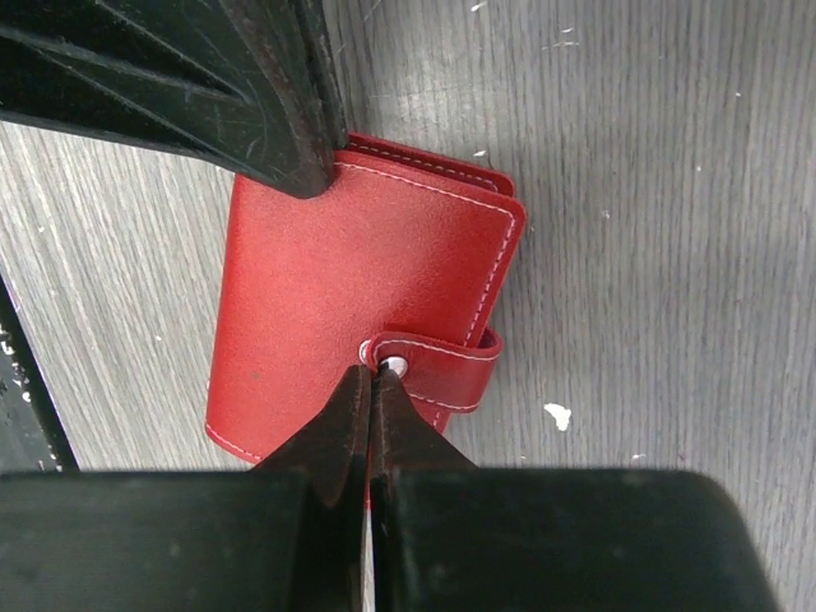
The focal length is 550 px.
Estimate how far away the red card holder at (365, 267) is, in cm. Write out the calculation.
Actual size: about 7.5 cm
Edges: (222, 288), (488, 319)
Apparent size = sqrt((488 - 222)^2 + (319 - 288)^2) = 268 px
Depth = focal length * actual size / apparent size = 550 * 7.5 / 268 = 15.4 cm
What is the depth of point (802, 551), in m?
0.17
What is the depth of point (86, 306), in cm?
19.4
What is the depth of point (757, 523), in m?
0.17
